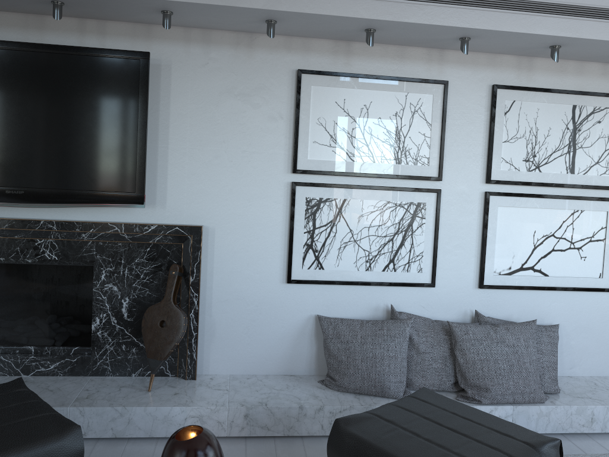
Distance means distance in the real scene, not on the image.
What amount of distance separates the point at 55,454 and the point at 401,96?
214 cm

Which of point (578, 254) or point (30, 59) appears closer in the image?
point (30, 59)

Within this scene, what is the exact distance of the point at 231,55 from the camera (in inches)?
103

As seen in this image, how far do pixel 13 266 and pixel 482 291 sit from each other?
2.40 metres

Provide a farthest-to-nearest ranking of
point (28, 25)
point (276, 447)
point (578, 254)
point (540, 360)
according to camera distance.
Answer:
point (578, 254), point (540, 360), point (28, 25), point (276, 447)

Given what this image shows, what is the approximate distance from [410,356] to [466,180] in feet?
3.17

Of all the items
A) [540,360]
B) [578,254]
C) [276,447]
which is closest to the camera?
[276,447]

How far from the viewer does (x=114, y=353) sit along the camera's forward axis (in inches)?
102

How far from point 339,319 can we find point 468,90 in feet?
4.50

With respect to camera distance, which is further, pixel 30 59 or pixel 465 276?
pixel 465 276

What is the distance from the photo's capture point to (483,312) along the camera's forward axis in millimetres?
2863

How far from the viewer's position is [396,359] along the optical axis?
254 centimetres

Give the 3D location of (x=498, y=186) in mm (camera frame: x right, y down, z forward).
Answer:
(1044, -112, 2833)

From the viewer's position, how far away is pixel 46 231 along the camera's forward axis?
249cm

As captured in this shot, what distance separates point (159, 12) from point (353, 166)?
46.2 inches

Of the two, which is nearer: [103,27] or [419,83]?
[103,27]

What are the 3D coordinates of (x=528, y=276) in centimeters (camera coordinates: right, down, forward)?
(122, 38, 286)

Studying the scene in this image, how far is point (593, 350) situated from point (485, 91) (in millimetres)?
1570

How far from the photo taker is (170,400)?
93.3 inches

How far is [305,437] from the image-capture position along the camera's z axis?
2402mm

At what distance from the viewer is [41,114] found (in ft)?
7.93

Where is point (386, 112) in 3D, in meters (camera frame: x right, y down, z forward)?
(0.42, -0.49, 2.72)

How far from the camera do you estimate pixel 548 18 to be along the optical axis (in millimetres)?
2406
